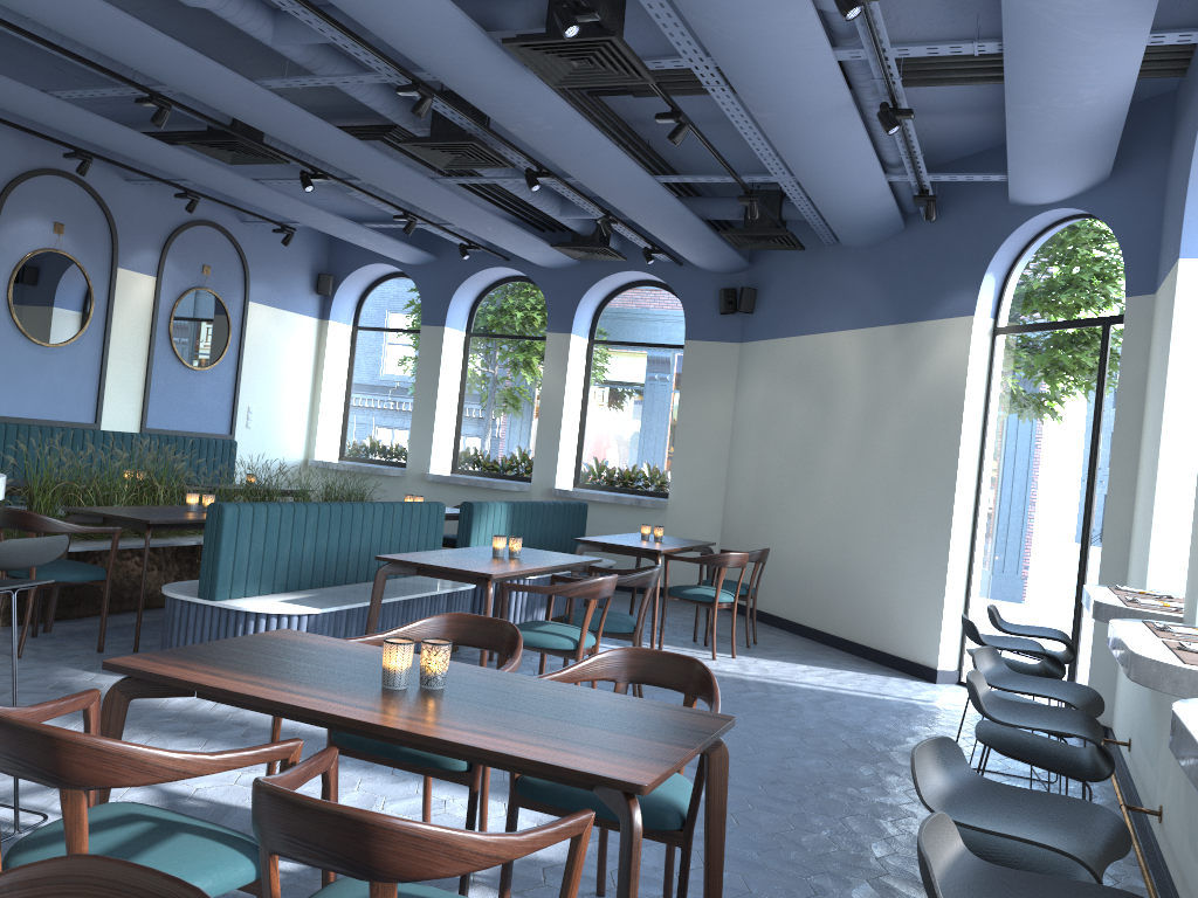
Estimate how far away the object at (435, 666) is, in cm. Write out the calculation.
Edge pixels: (437, 638), (432, 689)
Actual size ≈ 13.3 cm
Size in the image = √((437 − 432)² + (689 − 638)²) = 51 px
Focal length ≈ 1040 px
Distance from the camera = focal length × actual size ÷ size in the image = 1040 × 13.3 ÷ 51 = 271.2 cm
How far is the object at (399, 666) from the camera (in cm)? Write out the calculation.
Edge pixels: (398, 637), (396, 689)
Actual size ≈ 13.2 cm
Size in the image = √((398 − 396)² + (689 − 637)²) = 52 px
Distance from the camera = focal length × actual size ÷ size in the image = 1040 × 13.2 ÷ 52 = 264.0 cm
